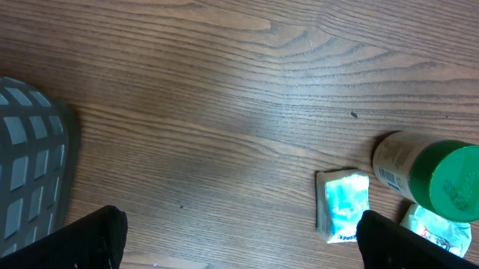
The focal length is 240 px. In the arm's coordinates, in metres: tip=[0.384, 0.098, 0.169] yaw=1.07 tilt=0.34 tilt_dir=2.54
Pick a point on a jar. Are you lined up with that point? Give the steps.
Jar: pixel (424, 164)
Spot straight below the gripper: (234, 146)
Error right in the picture ≈ 0.159 m
Error up in the picture ≈ -0.002 m
Picture right, in the arm's axes = (cos(yaw), sin(yaw)) = (cos(1.07), sin(1.07)) = (0.480, 0.877)
Picture up, in the arm's axes = (-sin(yaw), cos(yaw)) = (-0.877, 0.480)
Move = error right × picture right + error up × picture up = 0.159 × (0.480, 0.877) + (-0.002) × (-0.877, 0.480) = (0.078, 0.138) m
Target = tip + move = (0.384, 0.098) + (0.078, 0.138) = (0.462, 0.236) m
Length of the move = √(0.078² + 0.138²) = 0.159 m
Lined up (within 0.02 m)? 0.159 ≥ 0.02, so no
